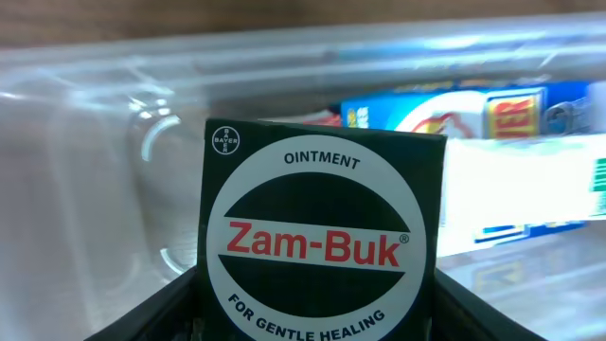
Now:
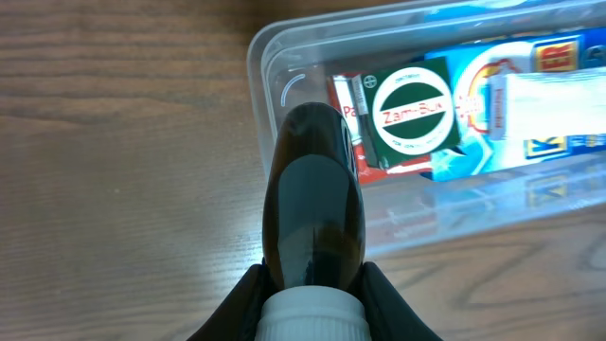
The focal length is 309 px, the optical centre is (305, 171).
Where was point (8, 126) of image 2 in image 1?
out of view
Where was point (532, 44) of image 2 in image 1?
[485, 97]
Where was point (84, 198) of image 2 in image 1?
out of view
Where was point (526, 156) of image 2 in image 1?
[475, 240]
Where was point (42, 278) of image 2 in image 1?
out of view
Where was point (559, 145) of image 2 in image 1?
[514, 226]
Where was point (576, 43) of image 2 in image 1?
[537, 98]
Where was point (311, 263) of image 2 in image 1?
moved
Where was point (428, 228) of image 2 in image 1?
hidden
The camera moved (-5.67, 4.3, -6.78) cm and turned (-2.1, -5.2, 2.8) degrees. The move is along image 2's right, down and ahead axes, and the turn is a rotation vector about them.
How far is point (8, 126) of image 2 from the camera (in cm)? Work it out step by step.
Match in image 1: out of view, so can't triangulate
Estimated depth ≈ 23.3 cm
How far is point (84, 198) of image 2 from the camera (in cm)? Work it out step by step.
Match in image 1: out of view, so can't triangulate
Estimated depth ≈ 24.8 cm
